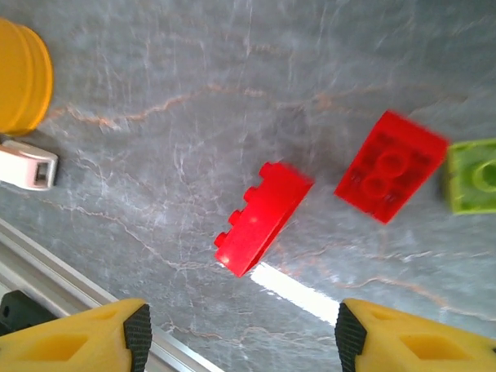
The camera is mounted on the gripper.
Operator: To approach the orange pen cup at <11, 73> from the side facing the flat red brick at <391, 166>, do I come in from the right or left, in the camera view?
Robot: right
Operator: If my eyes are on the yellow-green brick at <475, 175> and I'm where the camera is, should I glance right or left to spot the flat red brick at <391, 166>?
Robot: left
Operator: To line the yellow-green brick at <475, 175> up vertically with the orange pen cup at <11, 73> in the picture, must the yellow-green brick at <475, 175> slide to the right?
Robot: no
